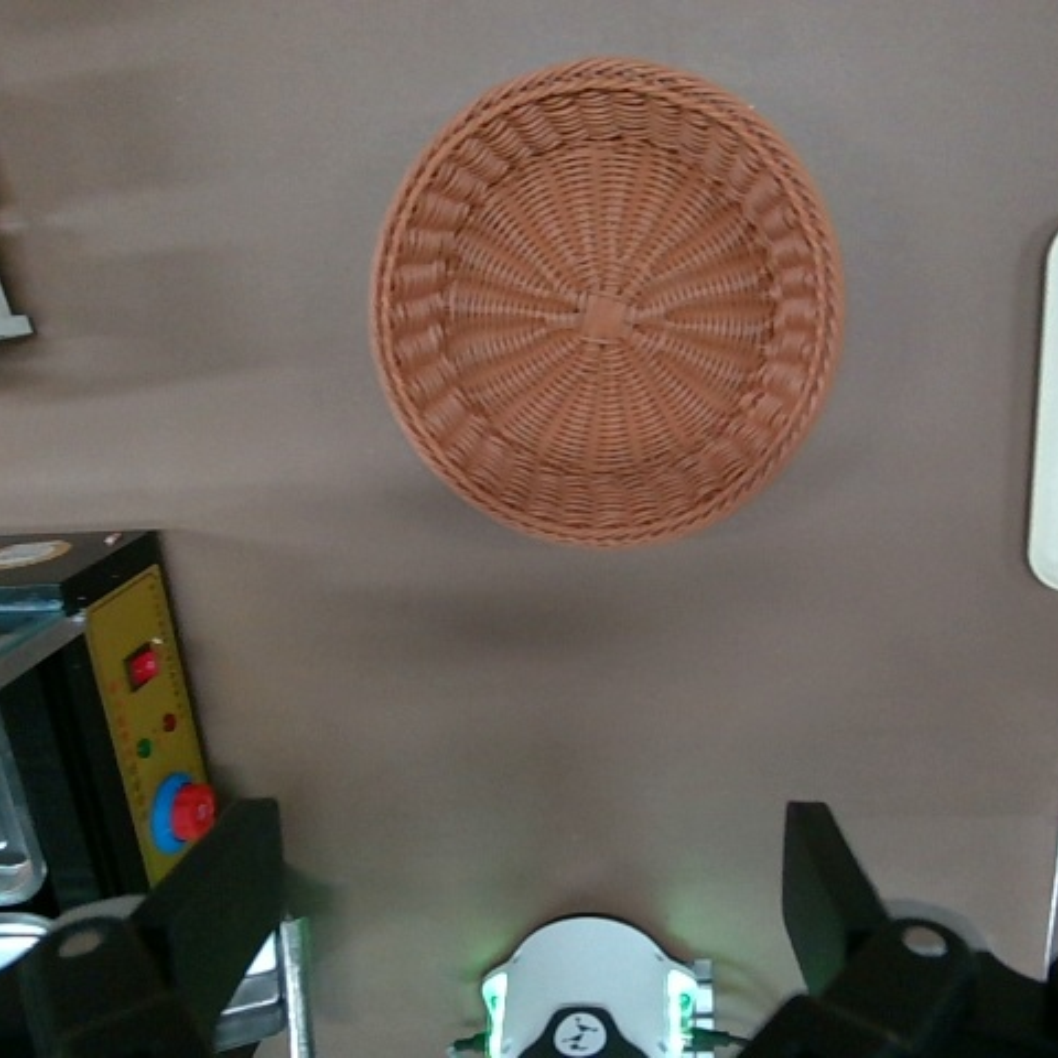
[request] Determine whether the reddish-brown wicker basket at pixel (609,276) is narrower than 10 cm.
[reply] no
